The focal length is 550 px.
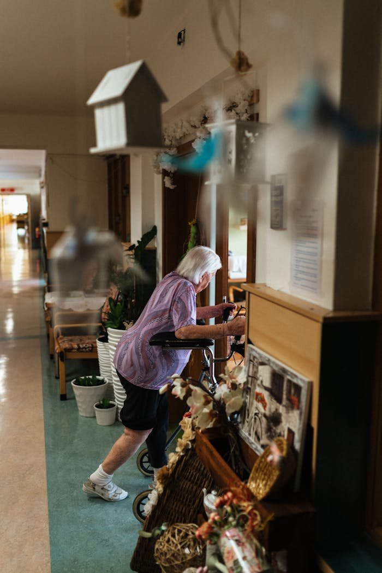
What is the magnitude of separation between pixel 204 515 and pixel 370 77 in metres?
1.61

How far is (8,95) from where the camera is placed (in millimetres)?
4992

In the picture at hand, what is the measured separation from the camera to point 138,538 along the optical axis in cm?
232

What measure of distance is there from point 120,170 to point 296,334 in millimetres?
5033

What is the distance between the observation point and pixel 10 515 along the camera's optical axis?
2.90 m

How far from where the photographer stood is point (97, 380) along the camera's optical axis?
4.34m

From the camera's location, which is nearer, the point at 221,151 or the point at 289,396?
the point at 221,151

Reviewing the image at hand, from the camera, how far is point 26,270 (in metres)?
14.0

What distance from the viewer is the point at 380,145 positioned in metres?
1.51

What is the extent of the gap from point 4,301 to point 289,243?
8.51 metres

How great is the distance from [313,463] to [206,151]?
95 centimetres

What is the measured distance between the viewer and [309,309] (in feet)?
5.16

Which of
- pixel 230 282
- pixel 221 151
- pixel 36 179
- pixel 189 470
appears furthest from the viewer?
pixel 230 282

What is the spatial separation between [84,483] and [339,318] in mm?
2179

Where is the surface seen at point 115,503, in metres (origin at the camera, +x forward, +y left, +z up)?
(3.03, 0.42, -1.20)

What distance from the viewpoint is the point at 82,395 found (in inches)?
167

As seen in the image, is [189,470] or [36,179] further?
[36,179]

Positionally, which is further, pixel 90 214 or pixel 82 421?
pixel 82 421

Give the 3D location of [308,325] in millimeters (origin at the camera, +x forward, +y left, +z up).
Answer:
(1569, -336, -111)

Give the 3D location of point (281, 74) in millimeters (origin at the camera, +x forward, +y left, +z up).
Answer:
(1772, -293, 684)

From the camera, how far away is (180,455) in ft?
7.22

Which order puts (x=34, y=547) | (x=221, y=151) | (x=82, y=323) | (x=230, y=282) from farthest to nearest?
(x=230, y=282), (x=82, y=323), (x=34, y=547), (x=221, y=151)

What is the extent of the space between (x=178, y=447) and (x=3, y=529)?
1.22 meters
